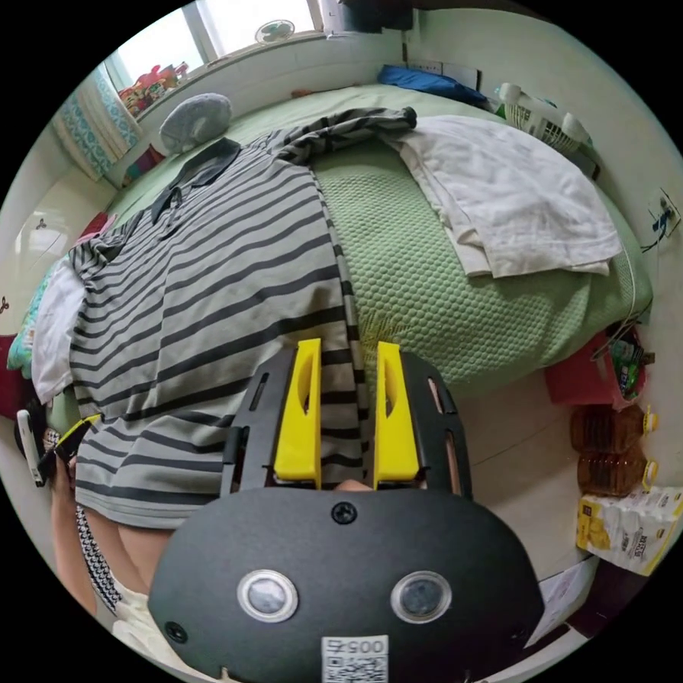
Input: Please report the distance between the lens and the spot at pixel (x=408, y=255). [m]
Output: 0.175m
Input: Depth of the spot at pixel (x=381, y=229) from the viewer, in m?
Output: 0.191m
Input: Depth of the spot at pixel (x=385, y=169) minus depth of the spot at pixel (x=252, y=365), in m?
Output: 0.055m
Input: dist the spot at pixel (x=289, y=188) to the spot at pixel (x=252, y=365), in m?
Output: 0.204m
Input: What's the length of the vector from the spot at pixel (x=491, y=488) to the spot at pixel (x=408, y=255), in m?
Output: 0.668m
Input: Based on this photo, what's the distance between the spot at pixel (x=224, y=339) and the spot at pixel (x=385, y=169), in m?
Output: 0.275m
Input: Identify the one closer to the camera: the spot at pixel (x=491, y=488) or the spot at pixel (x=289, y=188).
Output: The spot at pixel (x=289, y=188)
